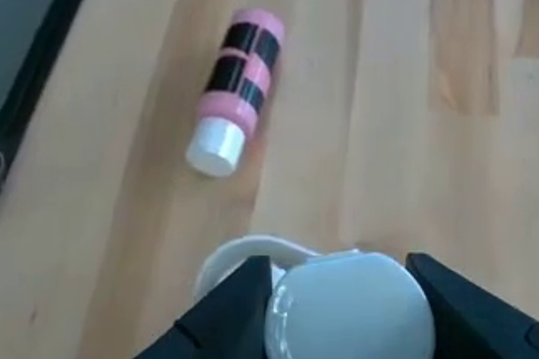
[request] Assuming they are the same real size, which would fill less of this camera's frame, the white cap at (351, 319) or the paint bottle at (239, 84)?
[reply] the paint bottle
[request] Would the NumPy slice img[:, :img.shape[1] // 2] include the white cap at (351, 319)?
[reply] no
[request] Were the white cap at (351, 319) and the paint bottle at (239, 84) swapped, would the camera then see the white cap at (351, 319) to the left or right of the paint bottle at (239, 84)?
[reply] left
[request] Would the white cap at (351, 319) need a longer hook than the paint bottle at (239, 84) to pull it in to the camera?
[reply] no
